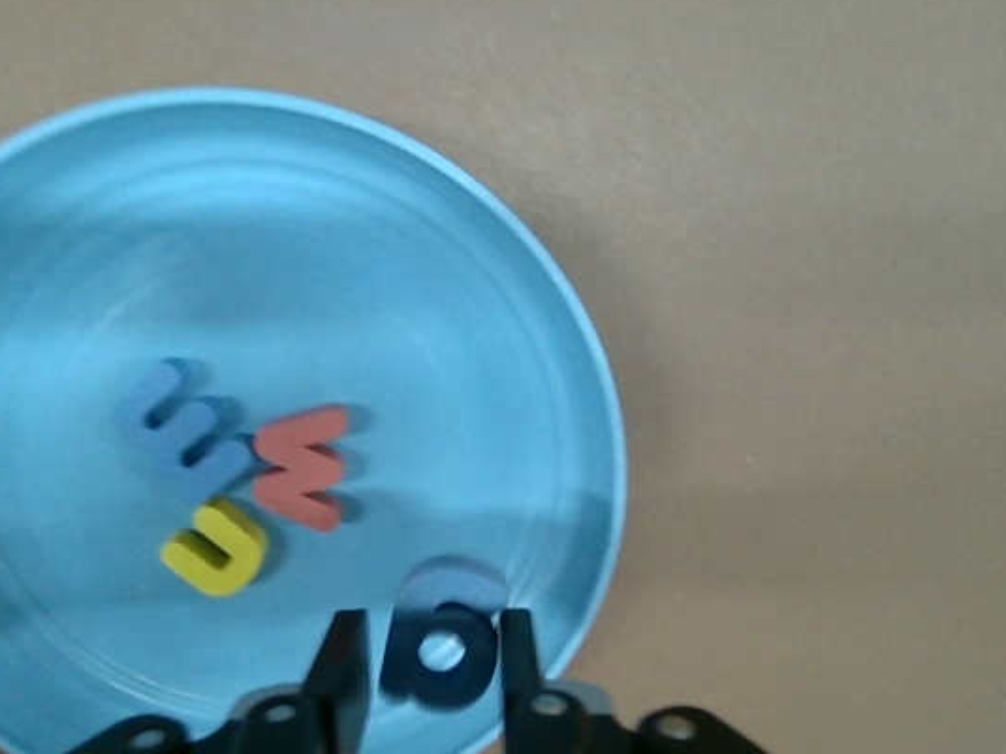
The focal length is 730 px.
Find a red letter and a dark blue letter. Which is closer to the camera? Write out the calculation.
Red letter: pixel (307, 467), depth ≈ 19.7 cm
Dark blue letter: pixel (437, 653), depth ≈ 14.7 cm
Depths: 14.7 < 19.7
Closer: dark blue letter
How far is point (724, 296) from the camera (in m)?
0.206
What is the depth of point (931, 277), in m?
0.209
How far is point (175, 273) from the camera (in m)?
0.189
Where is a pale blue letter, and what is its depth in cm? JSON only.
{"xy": [183, 429], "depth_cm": 19.3}
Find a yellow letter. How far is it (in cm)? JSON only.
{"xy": [217, 551], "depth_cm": 20.7}
